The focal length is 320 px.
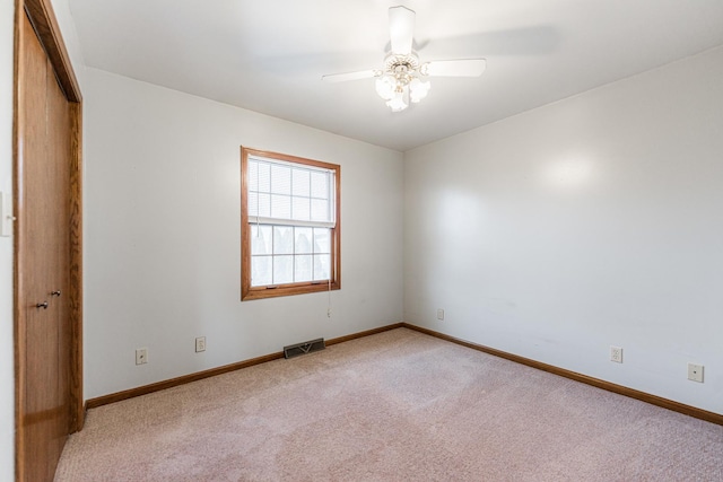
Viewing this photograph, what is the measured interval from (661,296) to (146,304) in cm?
381

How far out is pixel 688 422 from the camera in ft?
6.84

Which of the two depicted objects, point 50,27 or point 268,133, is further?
point 268,133

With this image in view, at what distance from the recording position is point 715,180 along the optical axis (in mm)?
2102

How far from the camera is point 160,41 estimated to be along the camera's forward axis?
2.02m

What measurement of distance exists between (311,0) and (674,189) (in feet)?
8.73

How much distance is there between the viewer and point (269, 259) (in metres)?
3.24

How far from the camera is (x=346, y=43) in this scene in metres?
2.04

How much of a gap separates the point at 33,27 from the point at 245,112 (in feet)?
5.66

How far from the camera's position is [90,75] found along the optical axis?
7.50 feet

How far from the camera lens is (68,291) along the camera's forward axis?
1.94 metres

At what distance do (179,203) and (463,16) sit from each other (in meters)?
2.42

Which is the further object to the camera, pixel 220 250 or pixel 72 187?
pixel 220 250

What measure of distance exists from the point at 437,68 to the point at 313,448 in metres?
2.27

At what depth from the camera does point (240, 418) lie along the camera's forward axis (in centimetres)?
215

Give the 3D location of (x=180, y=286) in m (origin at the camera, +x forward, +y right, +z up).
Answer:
(2.66, -1.49, -0.37)

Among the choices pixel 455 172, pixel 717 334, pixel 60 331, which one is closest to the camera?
pixel 60 331

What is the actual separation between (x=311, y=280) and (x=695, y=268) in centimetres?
312

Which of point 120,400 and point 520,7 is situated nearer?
point 520,7

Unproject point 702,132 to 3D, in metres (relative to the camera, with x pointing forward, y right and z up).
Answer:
(2.14, 2.26, 0.72)

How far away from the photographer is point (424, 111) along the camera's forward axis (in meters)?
3.04

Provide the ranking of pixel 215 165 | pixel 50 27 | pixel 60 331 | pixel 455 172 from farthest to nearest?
1. pixel 455 172
2. pixel 215 165
3. pixel 60 331
4. pixel 50 27

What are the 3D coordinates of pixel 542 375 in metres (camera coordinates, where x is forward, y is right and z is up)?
(2.83, 1.59, -1.18)
